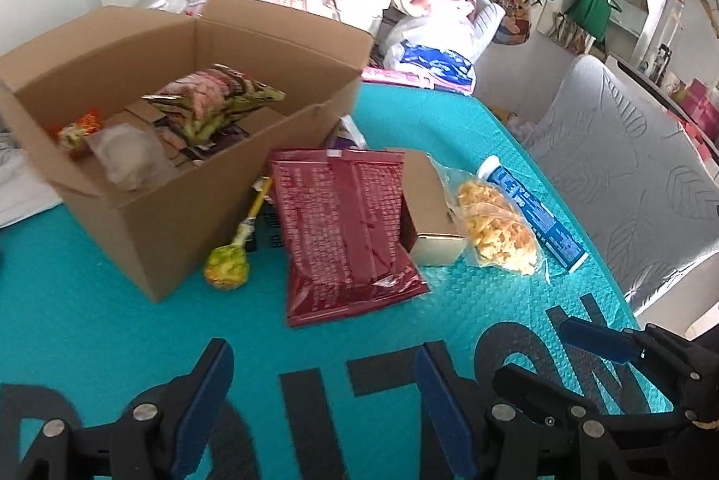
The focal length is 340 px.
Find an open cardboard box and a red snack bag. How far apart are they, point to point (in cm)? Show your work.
Open cardboard box: at (158, 216), depth ≈ 15.0 cm
Red snack bag: at (344, 238), depth ≈ 20.8 cm
Gap in the image plane ≈ 9.5 cm
Depth gap = 20.8 - 15.0 = 5.8 cm
Total distance = √(gap in the image plane² + depth gap²) = √(9.5² + 5.8²) = 11.1 cm
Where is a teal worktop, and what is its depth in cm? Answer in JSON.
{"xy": [93, 326], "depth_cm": 17.5}
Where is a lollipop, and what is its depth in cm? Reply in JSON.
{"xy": [227, 265], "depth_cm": 19.3}
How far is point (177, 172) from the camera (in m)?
0.25
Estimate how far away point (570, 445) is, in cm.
6.0
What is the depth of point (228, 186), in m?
0.18
